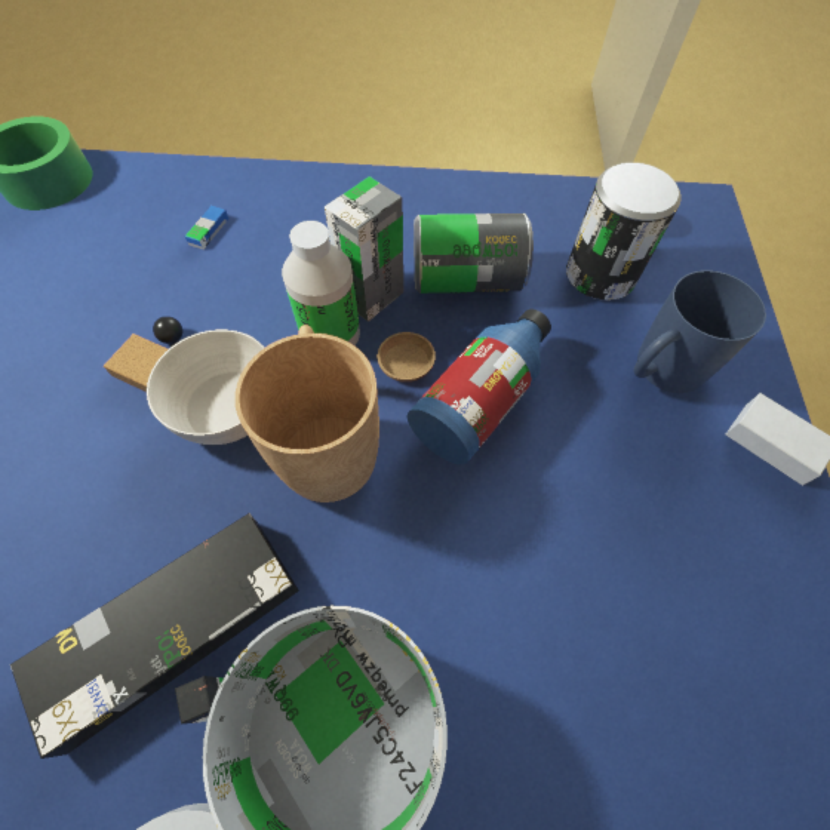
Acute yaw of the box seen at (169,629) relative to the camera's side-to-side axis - 36 degrees
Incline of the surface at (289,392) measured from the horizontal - 87 degrees
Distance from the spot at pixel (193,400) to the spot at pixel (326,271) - 17.5 cm
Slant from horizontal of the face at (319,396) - 85 degrees
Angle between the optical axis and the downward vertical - 29 degrees
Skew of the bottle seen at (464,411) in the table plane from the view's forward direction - 38 degrees
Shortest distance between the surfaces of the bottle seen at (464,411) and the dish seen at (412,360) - 2.5 cm
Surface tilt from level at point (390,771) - 0 degrees
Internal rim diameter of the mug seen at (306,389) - 8.9 cm
